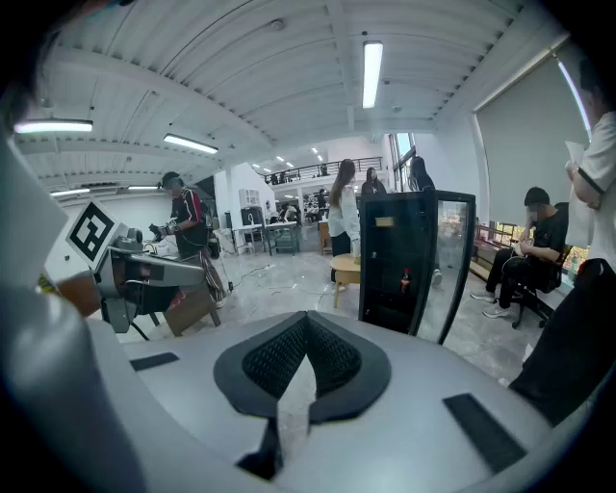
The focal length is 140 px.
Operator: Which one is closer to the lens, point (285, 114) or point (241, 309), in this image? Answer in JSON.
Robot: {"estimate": "point (241, 309)"}
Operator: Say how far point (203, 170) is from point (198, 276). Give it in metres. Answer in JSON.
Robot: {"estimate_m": 5.53}
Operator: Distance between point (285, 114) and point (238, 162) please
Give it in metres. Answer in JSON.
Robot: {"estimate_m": 2.11}
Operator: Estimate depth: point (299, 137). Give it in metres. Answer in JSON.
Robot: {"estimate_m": 2.94}
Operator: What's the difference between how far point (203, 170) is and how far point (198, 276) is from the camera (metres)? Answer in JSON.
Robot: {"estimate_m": 3.69}
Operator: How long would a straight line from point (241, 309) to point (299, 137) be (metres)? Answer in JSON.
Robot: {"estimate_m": 3.59}
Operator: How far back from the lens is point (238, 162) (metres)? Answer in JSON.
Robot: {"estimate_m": 3.56}
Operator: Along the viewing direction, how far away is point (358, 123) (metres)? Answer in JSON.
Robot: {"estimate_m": 2.47}
